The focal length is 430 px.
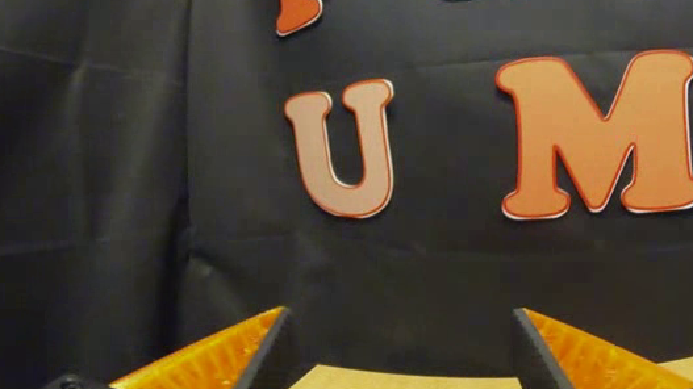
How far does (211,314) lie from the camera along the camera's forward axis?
99.3 centimetres

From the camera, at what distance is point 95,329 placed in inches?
29.14

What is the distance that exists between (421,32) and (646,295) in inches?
30.01

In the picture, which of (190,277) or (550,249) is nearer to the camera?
(550,249)

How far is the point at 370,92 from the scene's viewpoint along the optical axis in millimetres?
841

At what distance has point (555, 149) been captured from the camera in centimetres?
69.6

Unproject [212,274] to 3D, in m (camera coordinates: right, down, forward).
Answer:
(-0.344, 0.237, 1.027)

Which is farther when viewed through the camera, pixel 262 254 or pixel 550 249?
pixel 262 254

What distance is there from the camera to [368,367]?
3.028 ft

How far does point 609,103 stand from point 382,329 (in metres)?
0.705

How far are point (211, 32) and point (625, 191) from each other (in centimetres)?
107.0

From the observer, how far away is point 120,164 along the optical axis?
0.858 meters

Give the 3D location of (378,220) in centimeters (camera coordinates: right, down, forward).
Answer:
(6.4, 6.1, 87.4)

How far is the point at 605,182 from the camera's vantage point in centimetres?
65.5

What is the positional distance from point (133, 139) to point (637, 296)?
113.8 centimetres

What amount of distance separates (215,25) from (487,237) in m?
0.902

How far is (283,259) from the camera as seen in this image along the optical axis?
38.95 inches

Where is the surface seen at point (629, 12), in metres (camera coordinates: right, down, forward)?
(0.531, -0.378, 0.591)

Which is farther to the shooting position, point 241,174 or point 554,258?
point 241,174

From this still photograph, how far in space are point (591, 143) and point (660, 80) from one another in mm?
196

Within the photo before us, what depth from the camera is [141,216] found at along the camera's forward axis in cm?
89.2
